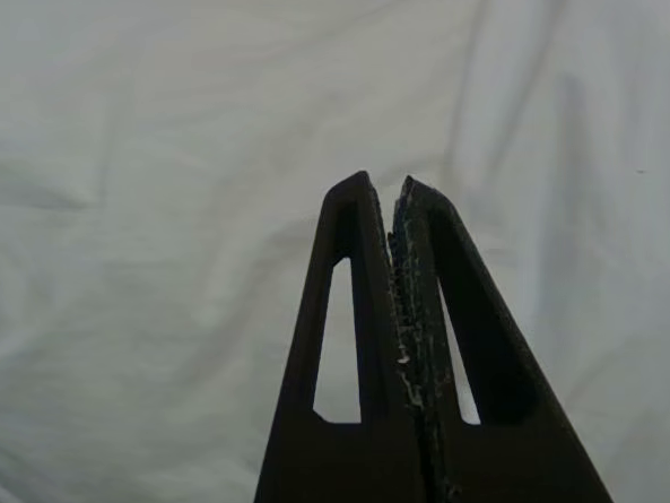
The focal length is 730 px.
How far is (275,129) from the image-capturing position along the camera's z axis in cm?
39.3

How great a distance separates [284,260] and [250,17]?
168 mm

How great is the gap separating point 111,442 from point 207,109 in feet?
0.609

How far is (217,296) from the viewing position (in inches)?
14.78

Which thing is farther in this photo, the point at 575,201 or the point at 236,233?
the point at 236,233

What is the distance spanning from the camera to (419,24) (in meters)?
0.442

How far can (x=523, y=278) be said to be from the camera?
34.9 cm

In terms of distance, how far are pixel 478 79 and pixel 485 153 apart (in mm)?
53

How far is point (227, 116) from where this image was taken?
15.60 inches

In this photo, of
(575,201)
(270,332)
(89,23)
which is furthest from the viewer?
(89,23)

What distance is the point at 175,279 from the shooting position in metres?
0.376

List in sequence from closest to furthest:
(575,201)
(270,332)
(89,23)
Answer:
(575,201), (270,332), (89,23)

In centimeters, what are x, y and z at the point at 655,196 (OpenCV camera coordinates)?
(14.8, -2.6, 33.3)

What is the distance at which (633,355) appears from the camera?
1.063 ft

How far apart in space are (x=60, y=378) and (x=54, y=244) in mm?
70

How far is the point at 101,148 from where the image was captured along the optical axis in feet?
1.279

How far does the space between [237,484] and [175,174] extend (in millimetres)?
167

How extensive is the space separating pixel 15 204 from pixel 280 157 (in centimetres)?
14.4

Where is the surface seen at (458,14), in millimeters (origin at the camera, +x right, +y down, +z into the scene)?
(76, -147, 445)

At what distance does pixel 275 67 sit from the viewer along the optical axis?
1.365 ft

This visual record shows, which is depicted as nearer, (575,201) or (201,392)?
(575,201)

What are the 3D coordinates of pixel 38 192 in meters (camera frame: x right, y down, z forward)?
(-0.158, -0.031, 0.386)

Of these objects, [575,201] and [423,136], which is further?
[423,136]
